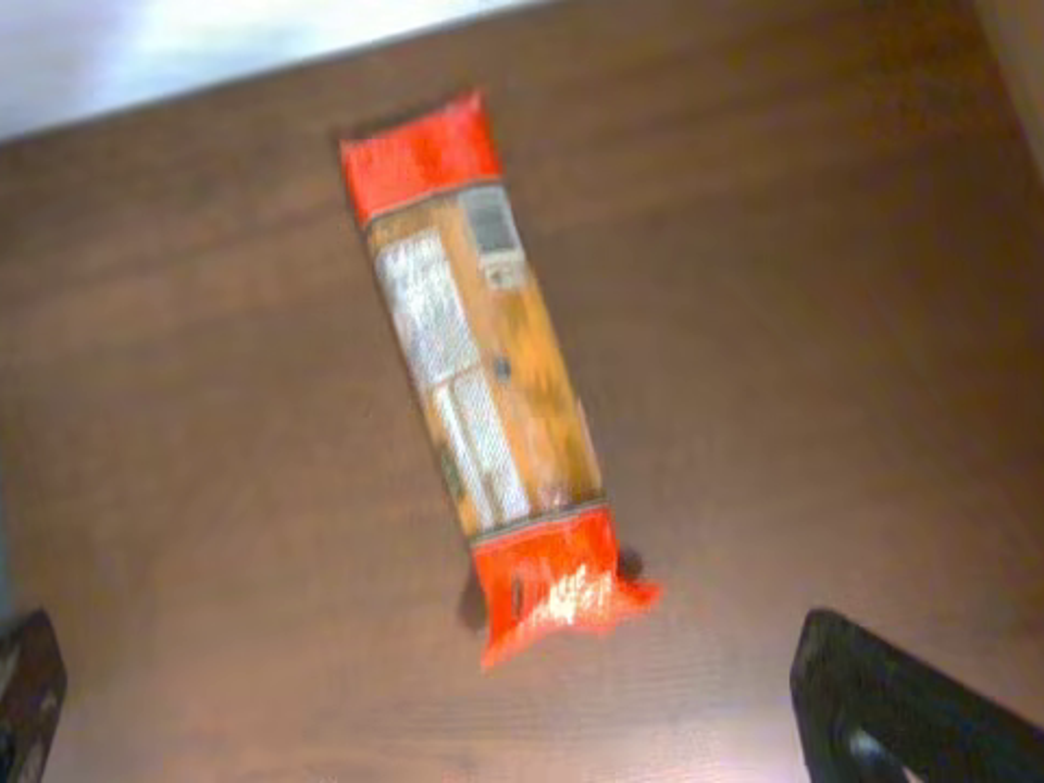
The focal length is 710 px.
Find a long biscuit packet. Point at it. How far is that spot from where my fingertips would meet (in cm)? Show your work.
Where the fingertips would meet: at (433, 648), depth ≈ 9.5 cm
Long biscuit packet: at (501, 405), depth ≈ 35.4 cm
Ahead = object depth - fingertip depth = 35.4 - 9.5 = 25.9 cm
Right of the fingertips ≈ 3.3 cm
Down from the fingertips ≈ -2.7 cm
Total distance = √(ahead² + right² + down²) = √(25.9² + 3.3² + (-2.7)²) = 26.2 cm
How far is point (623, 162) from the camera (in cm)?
41.1
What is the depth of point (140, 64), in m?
0.41
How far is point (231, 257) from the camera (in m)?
0.42
